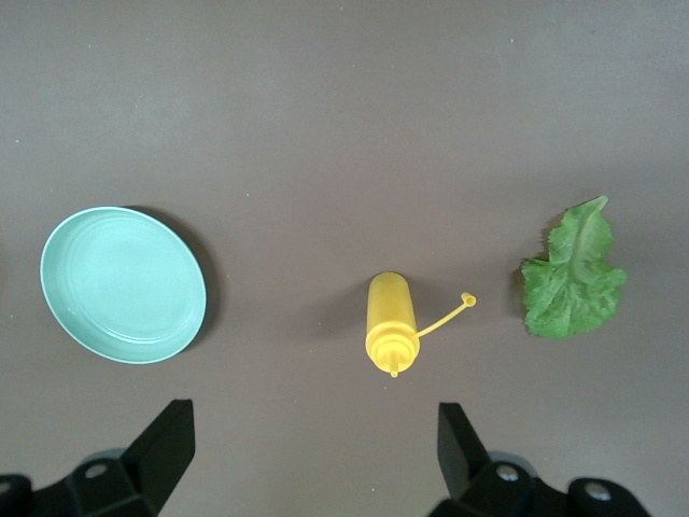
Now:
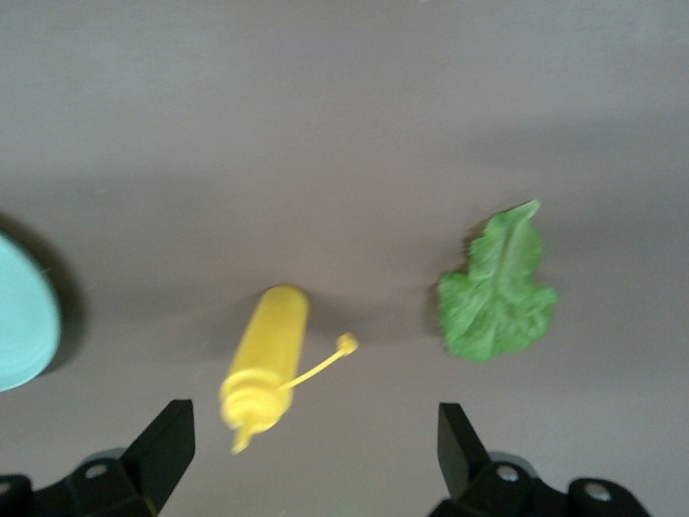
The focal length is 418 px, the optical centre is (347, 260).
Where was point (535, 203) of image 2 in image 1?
[603, 198]
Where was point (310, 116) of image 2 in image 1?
[418, 132]
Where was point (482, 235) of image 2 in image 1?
[559, 225]
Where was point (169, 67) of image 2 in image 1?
[311, 97]
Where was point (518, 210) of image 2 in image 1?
[589, 204]
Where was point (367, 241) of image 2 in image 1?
[461, 233]
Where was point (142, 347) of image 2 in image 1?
[266, 328]
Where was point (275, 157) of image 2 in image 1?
[388, 165]
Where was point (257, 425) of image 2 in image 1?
[399, 365]
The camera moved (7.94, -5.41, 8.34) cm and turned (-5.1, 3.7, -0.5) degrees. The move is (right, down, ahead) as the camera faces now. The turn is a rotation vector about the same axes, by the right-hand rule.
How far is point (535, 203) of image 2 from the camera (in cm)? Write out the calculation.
In image 1: (603, 198)
Lens distortion: small
With the camera's turn undone = (603, 198) rotated by (5.1, -3.7, 0.5) degrees = (572, 164)
Disparity in y = 164 - 203 = -39 px
Pixels from centre = 164 - 260 = -96 px
Depth = (focal length × move down - pixels from centre × move ahead) / disparity = (418 × (-5.41) - (-96) × 8.34) / (-39) = (-2261.38 - (-800.64)) / (-39) = -1460.74 / (-39) = 37.5 cm
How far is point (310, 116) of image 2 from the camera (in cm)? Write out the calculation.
In image 1: (418, 132)
Lens distortion: small
With the camera's turn undone = (418, 132) rotated by (5.1, -3.7, 0.5) degrees = (394, 92)
Disparity in x = 394 - 310 = 84 px
Pixels from centre = 394 - 347 = 47 px
Depth = (focal length × move right - pixels from centre × move ahead) / disparity = (418 × 7.94 - 47 × 8.34) / 84 = (3318.92 - 391.98) / 84 = 2926.94 / 84 = 34.8 cm
